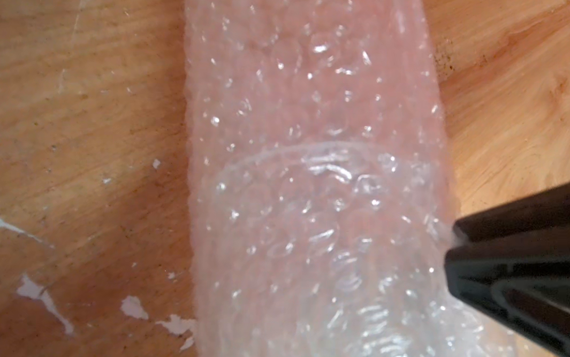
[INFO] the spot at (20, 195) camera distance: 12.6 cm
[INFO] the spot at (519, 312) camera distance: 8.1 cm
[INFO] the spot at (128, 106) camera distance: 14.6 cm
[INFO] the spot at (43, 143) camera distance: 13.3 cm
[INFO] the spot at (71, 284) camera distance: 12.4 cm
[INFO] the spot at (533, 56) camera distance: 28.6 cm
